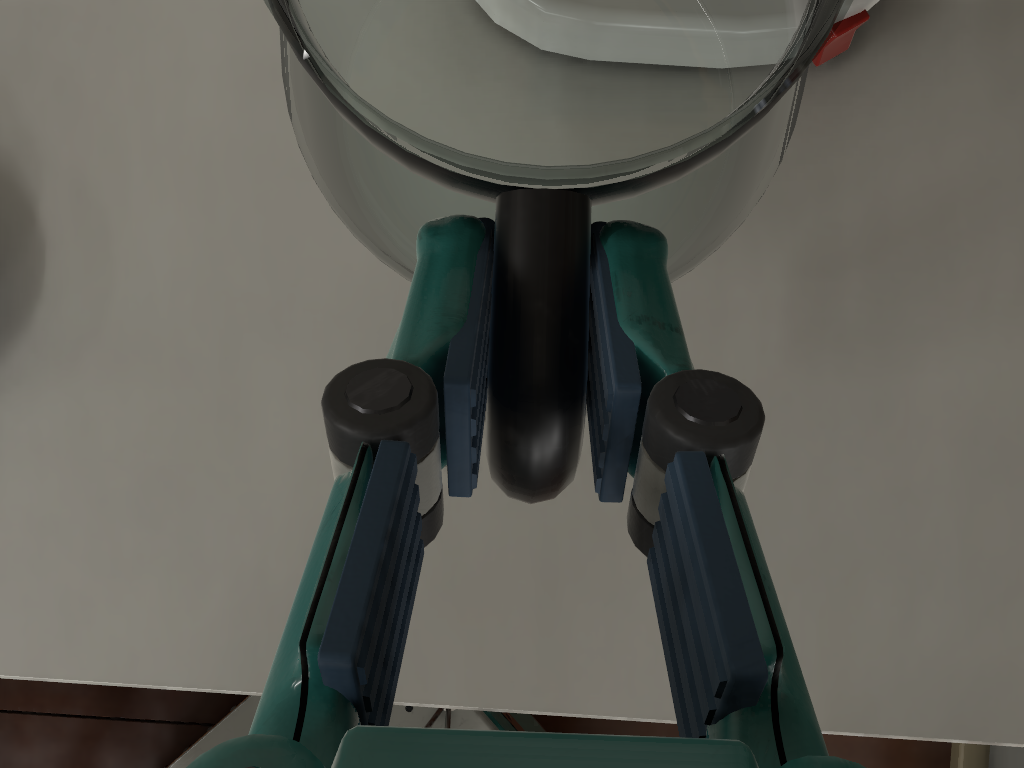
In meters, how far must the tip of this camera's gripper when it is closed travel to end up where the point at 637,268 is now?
0.020

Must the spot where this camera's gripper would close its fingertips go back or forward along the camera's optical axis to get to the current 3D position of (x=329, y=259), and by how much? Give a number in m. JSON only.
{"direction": "forward", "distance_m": 0.167}

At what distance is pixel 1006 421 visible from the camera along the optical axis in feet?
0.992

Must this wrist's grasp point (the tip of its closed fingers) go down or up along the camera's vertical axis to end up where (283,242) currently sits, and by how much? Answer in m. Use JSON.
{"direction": "up", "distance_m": 0.044}

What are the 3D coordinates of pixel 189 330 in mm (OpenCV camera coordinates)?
(-122, -20, 304)

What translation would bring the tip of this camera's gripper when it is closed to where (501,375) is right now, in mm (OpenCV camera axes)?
(-6, 9, -6)

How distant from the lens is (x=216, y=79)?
30.2 centimetres

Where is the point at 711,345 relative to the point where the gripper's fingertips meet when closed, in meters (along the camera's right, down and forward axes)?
(0.071, -0.005, 0.167)

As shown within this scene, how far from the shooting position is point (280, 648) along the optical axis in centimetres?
8.6

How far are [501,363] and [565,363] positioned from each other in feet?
0.034

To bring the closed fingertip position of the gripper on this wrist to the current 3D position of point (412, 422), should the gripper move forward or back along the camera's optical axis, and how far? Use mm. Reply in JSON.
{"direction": "back", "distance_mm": 37}

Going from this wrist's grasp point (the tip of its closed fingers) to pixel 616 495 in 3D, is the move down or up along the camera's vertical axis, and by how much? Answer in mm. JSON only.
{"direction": "down", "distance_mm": 27}

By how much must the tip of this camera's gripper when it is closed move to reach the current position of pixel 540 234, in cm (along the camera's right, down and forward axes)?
(0.0, -1.4, -0.9)

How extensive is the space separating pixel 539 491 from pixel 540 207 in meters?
0.049

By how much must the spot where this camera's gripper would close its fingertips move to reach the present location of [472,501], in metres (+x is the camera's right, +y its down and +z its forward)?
(-0.020, 0.055, 0.168)

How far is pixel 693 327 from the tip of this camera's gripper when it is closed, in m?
0.179

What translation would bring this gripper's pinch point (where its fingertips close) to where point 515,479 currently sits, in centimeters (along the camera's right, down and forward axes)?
(-0.4, 2.6, 0.3)

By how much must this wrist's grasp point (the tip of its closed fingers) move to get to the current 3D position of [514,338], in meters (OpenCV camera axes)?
(-0.004, 0.003, -0.008)

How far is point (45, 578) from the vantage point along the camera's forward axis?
30.6 cm
